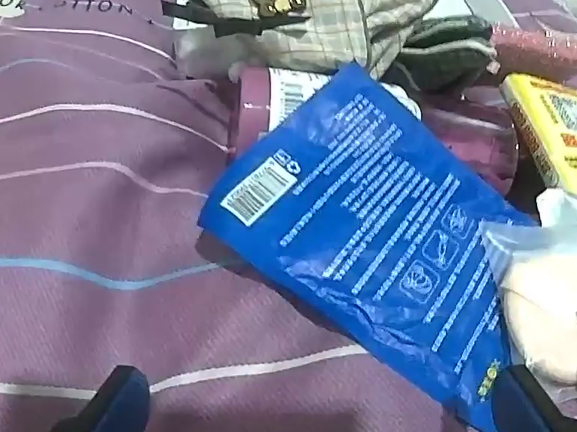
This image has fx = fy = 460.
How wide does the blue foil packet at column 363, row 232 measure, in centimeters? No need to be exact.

11 centimeters

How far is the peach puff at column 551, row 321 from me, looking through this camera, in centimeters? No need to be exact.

15 centimeters

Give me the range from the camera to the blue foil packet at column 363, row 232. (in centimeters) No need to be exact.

16 centimeters

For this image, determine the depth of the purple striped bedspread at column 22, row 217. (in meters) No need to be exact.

0.15 meters

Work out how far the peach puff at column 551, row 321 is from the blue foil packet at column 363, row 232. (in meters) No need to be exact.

0.07 meters

